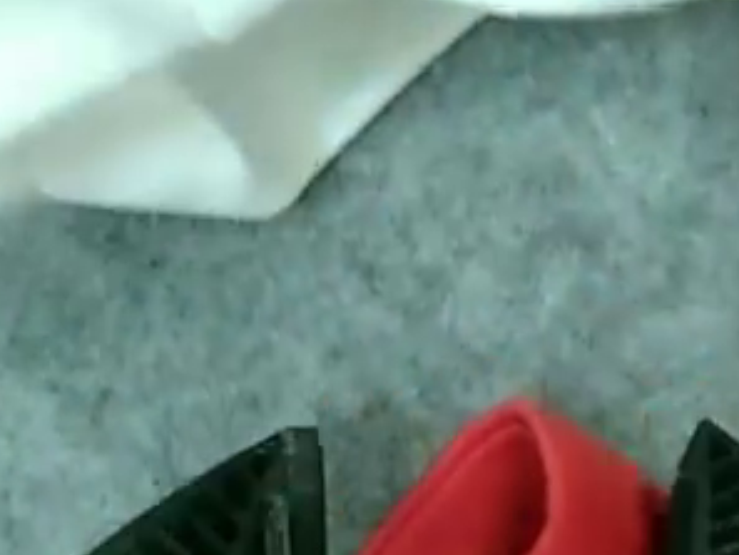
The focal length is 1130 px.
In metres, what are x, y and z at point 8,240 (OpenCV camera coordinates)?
(-0.041, -0.004, 0.130)

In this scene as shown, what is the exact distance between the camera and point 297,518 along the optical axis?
4.59 inches

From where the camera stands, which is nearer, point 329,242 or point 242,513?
point 242,513

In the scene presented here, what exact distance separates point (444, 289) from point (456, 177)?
0.01 meters

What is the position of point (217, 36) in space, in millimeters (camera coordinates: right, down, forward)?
(-12, -19, 91)

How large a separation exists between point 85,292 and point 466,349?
0.149 feet

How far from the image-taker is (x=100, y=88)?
0.307ft

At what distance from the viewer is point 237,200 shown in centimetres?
11.7

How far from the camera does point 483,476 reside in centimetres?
13.3

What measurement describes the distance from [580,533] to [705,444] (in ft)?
0.06

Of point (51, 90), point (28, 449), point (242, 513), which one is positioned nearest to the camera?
point (51, 90)

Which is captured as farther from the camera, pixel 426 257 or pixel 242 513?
pixel 426 257

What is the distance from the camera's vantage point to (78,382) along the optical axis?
5.22 inches

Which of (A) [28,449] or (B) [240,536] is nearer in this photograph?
(B) [240,536]

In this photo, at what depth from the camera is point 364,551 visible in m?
0.14

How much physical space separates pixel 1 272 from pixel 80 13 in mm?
50

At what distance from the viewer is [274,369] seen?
13.4 centimetres

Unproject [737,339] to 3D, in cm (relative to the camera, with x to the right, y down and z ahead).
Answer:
(4.5, 0.8, 13.8)

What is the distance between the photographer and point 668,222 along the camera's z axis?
136 millimetres

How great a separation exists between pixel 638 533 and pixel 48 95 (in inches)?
3.19

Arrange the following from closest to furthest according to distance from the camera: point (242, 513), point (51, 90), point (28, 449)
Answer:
point (51, 90) < point (242, 513) < point (28, 449)

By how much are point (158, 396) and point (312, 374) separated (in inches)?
0.72

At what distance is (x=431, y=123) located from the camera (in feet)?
0.43
